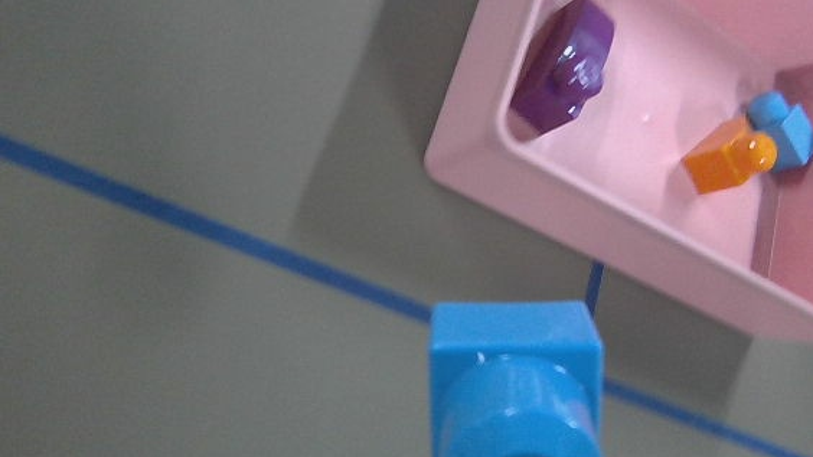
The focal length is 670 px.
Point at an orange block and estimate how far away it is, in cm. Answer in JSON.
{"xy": [735, 152], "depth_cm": 47.0}
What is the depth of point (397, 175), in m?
0.395
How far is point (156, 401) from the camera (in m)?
0.316
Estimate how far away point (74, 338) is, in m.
0.304
